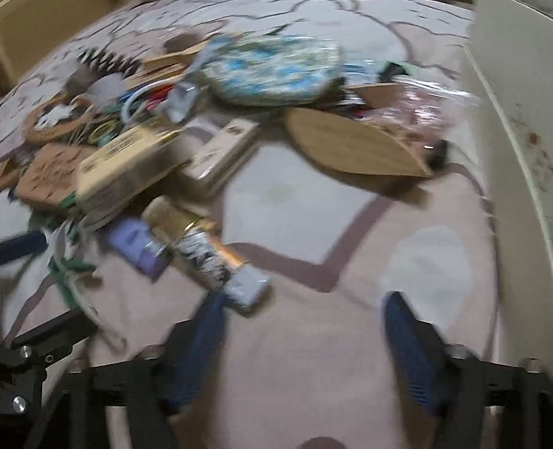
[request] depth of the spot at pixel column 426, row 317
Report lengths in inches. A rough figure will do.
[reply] 4 in
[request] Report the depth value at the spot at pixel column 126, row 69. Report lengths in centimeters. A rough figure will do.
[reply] 29 cm
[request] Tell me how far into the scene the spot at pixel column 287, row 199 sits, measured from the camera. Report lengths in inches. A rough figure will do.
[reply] 6 in
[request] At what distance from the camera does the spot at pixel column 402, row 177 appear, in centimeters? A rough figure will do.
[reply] 16 cm
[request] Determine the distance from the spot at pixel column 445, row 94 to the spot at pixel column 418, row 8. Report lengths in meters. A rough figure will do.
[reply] 0.49 m
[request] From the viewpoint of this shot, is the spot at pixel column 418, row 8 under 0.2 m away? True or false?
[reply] false
